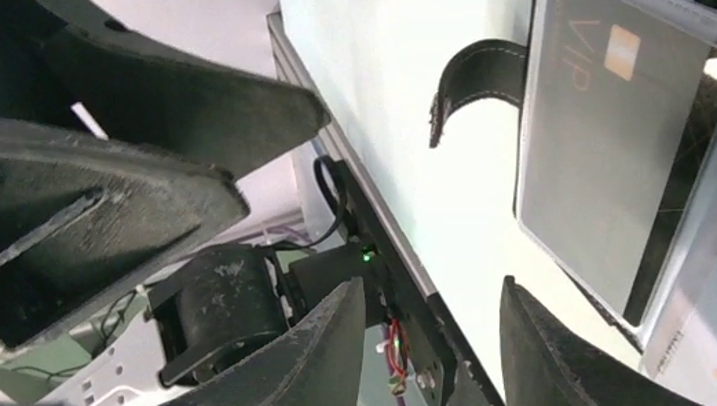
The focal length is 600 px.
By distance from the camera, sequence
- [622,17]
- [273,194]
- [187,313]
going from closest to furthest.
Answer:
[622,17]
[187,313]
[273,194]

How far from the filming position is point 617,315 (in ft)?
0.534

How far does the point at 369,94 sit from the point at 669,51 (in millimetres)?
252

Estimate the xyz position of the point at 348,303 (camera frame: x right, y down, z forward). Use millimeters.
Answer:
(-2, 21, 124)

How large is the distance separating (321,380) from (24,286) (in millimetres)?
122

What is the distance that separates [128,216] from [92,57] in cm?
7.8

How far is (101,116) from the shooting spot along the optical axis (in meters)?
0.218

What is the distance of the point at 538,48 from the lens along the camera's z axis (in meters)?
0.157

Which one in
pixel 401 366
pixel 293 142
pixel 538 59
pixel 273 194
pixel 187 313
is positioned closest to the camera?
pixel 538 59

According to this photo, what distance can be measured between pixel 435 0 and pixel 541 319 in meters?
0.163

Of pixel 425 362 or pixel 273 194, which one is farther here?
pixel 273 194

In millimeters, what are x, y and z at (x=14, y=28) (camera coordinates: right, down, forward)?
(-113, -58, 214)

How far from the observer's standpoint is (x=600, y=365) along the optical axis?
8.6cm

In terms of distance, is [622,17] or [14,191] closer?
[622,17]

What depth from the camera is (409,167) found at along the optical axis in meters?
0.332

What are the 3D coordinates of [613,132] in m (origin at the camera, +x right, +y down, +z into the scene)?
(0.062, -0.017, 0.139)

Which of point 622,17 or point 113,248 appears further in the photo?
point 113,248

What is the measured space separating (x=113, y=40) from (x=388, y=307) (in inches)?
10.24

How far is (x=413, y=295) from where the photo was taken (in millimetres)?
376

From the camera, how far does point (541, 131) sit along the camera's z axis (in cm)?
16.8

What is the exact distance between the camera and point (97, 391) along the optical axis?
0.397m

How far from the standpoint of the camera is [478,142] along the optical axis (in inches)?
9.29

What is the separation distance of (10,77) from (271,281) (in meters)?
0.222
